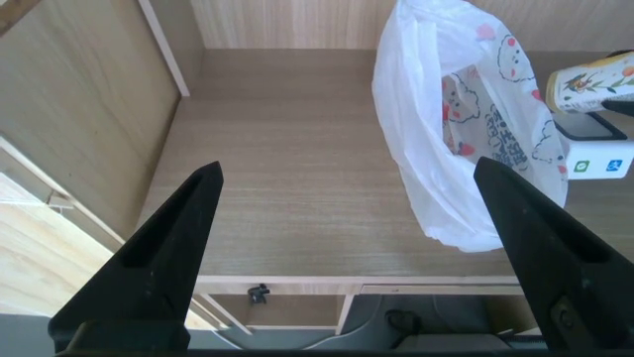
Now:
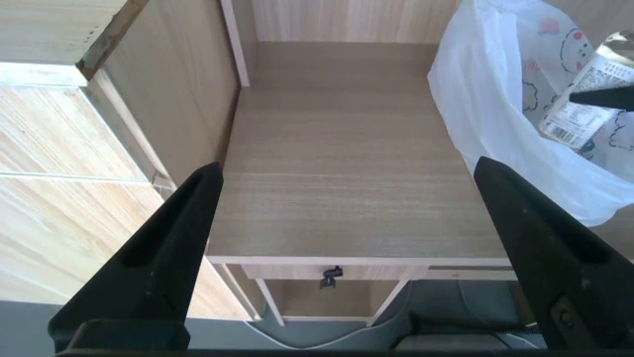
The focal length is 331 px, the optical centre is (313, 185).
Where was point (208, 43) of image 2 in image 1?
[128, 55]
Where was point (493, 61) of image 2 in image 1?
[411, 73]
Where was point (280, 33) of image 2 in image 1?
[227, 40]
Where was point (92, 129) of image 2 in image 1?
out of view
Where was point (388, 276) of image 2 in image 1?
[326, 291]
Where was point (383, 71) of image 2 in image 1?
[330, 79]
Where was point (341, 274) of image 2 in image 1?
[268, 291]
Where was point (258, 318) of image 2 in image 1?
[225, 327]
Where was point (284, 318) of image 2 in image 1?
[250, 327]
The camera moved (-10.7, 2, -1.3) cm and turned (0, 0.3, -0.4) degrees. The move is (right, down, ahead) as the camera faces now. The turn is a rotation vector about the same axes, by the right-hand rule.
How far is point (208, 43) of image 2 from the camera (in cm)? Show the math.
Same point in image 1: (128, 55)
Lens distortion: small
Without the rotation = (128, 55) rotated by (0, -0.3, 0.4) degrees = (127, 53)
Disparity in x = 127 - 208 = -81 px
Pixels from centre = 127 - 313 = -186 px
Depth = (focal length · move right - pixels from centre · move ahead) / disparity = (331 · (-10.7) - (-186) · (-1.3)) / (-81) = (-3541.7 - 241.8) / (-81) = -3783.5 / (-81) = 46.7 cm
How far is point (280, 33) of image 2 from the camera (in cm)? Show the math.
Same point in image 1: (227, 40)
Lens distortion: small
Without the rotation = (227, 40) rotated by (0, -0.3, 0.4) degrees = (226, 39)
Disparity in x = 226 - 280 = -54 px
Pixels from centre = 226 - 313 = -87 px
Depth = (focal length · move right - pixels from centre · move ahead) / disparity = (331 · (-10.7) - (-87) · (-1.3)) / (-54) = (-3541.7 - 113.1) / (-54) = -3654.8 / (-54) = 67.7 cm
